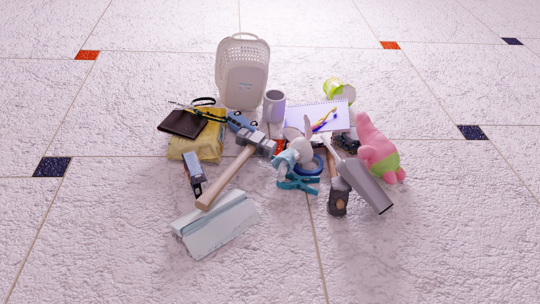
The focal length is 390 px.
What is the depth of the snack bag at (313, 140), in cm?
118.2
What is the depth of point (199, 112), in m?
1.188
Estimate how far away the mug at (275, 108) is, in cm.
128.5
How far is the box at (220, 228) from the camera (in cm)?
95.1
